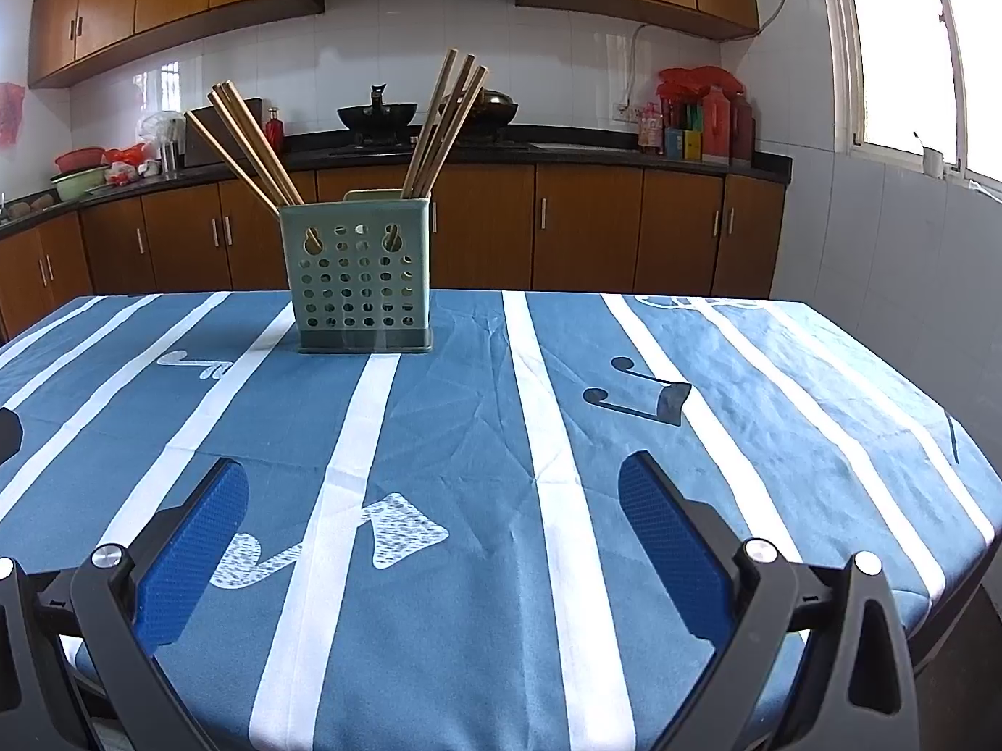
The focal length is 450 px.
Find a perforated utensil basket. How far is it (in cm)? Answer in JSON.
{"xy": [356, 257], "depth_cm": 37.3}
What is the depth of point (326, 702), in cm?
13.2
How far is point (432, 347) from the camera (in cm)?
41.9
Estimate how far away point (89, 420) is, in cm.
29.6
